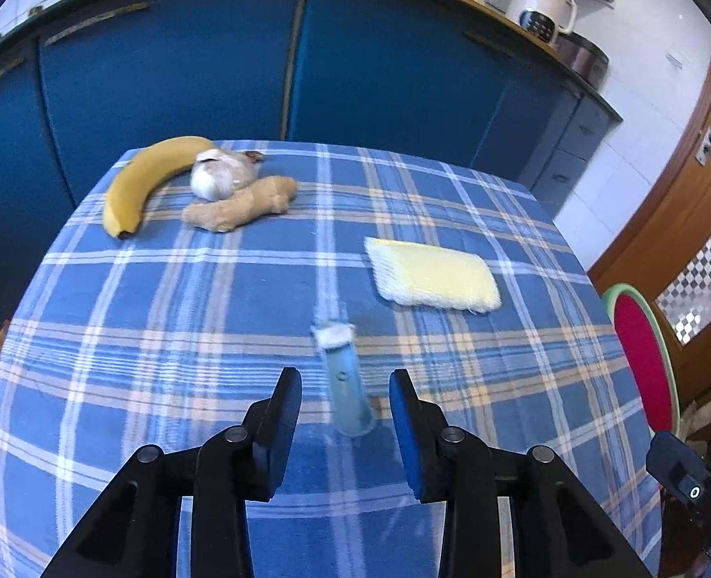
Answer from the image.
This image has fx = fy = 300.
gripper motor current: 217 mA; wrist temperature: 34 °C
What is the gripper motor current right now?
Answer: The gripper motor current is 217 mA.
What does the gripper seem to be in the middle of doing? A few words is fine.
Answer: Reaching for the bluish object
Work out how far the tablecloth @ (208, 316) is from the camera's viewpoint. Use a full sentence.
Answer: By my estimate, the tablecloth @ (208, 316) is 0.163 meters from the camera.
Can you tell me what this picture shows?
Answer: A black two-fingered gripper is held over a table with a blue plaid cloth, on which there are a banana, garlic, ginger, a pale yellow sponge and a bluish see-through object, with blue kitchen cabinets behind.
camera to the sponge @ (434, 277) distance pls
Use a full sentence.
Answer: The distance between the lens and the sponge @ (434, 277) is 0.192 meters.
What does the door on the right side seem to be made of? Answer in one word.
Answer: Wood
What's the spatial distance between the tablecloth @ (208, 316) and the point at (247, 239)? Use a full sentence.
Answer: Going straight from the tablecloth @ (208, 316) to the point at (247, 239) covers 0.069 meters.
